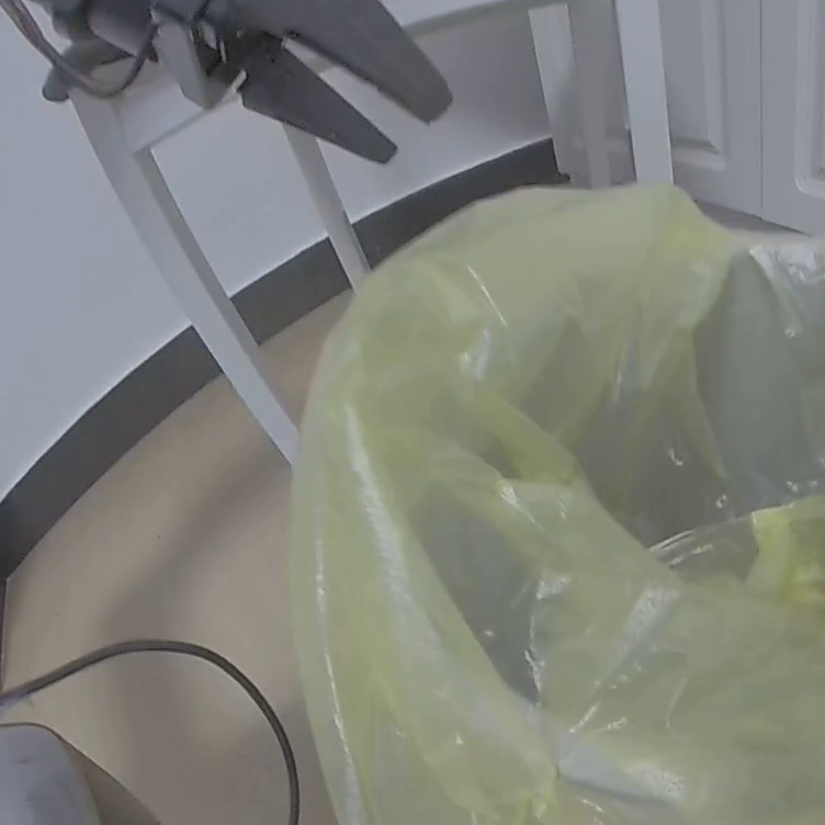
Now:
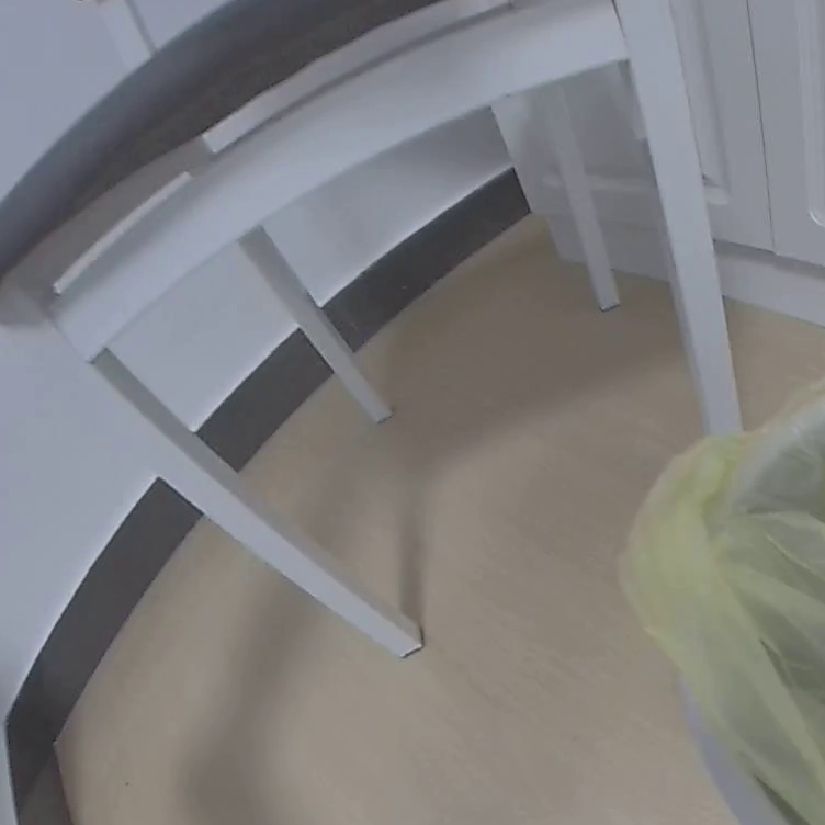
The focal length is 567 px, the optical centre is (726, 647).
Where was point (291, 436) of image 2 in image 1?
[295, 336]
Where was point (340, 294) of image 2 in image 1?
[372, 216]
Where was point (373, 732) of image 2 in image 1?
[286, 579]
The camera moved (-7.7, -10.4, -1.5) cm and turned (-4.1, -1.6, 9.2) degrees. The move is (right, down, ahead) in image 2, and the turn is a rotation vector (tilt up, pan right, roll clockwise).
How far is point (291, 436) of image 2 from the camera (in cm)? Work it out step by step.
Same point in image 1: (295, 336)
Lens distortion: too large to triangulate
Depth by eye ~ 66.6 cm
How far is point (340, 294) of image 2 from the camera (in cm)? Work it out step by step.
Same point in image 1: (372, 216)
Lens distortion: too large to triangulate
Depth by eye ~ 65.7 cm
